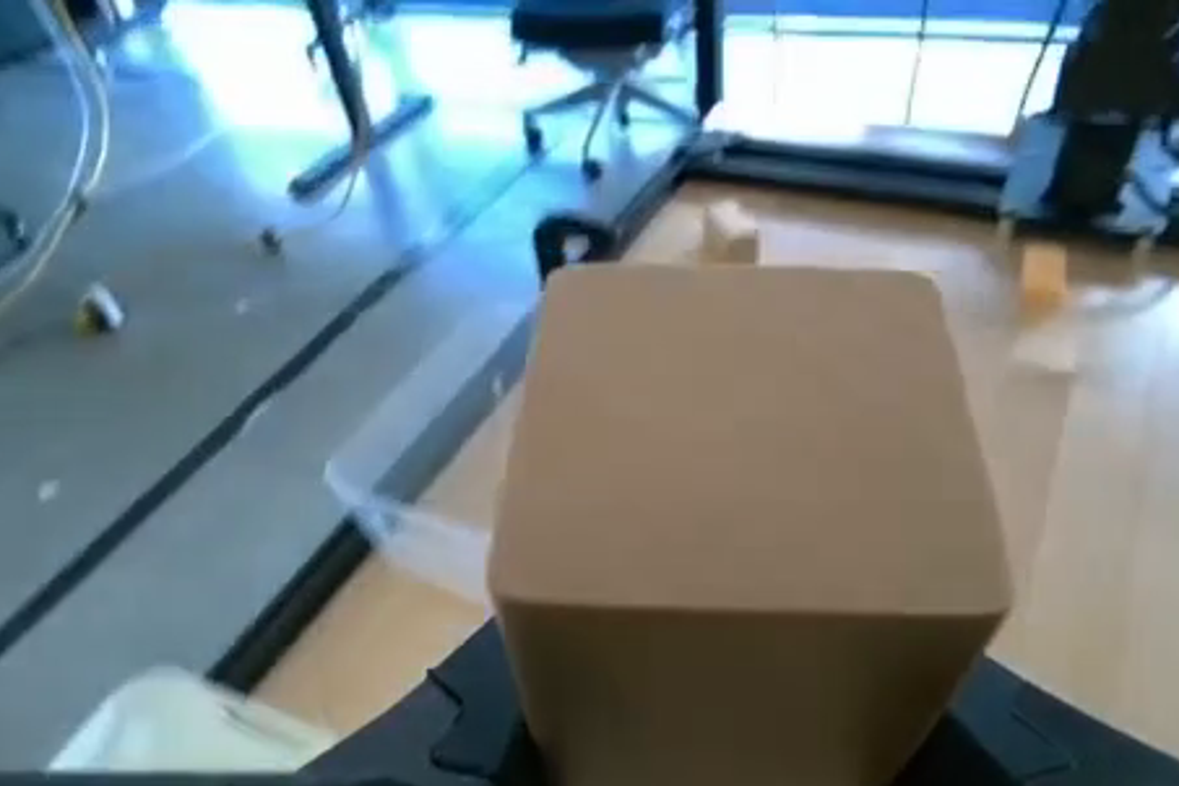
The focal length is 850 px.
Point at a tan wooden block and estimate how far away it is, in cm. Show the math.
Position in the image: (753, 521)
Edges: (487, 572), (1008, 572)
Size in the image = 1008 − 487 = 521 px
Real size ≈ 3.1 cm
Depth = focal length × real size ÷ size in the image = 850 × 3.1 ÷ 521 = 5.1 cm
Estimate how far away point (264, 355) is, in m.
2.301
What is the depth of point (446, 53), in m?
3.892
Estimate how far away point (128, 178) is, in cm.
331.4
